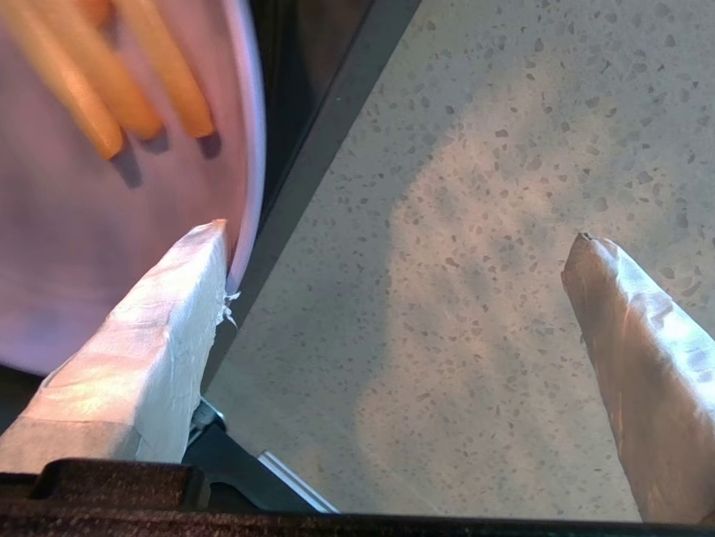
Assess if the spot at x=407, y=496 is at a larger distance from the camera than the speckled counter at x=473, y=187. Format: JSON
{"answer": true}
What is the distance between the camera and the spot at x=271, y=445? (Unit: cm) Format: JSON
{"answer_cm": 29}
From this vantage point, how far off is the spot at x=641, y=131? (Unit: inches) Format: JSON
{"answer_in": 6}
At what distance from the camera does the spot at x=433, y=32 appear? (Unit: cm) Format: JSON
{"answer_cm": 16}
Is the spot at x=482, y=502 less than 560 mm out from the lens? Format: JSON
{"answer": true}
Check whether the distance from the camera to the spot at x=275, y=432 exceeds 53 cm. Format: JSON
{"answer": false}
